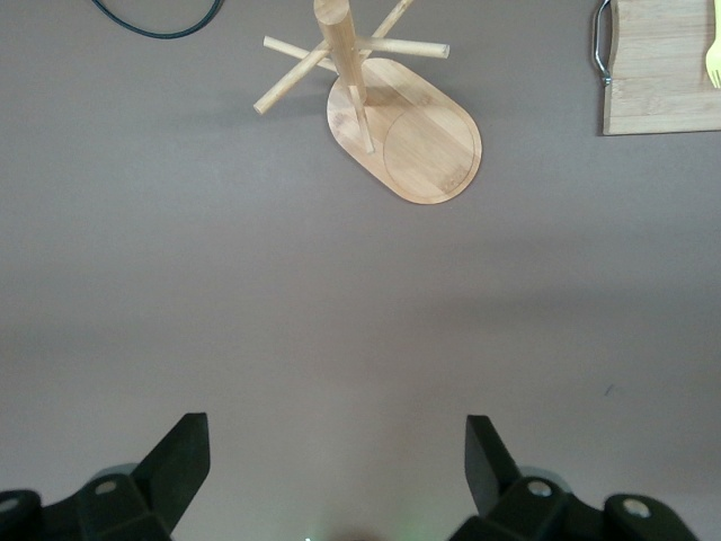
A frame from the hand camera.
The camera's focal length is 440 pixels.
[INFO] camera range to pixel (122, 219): 617 mm
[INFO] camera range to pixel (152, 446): 680 mm
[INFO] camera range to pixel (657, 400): 634 mm
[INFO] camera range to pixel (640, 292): 607 mm
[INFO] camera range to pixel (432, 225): 602 mm
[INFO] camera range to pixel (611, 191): 585 mm
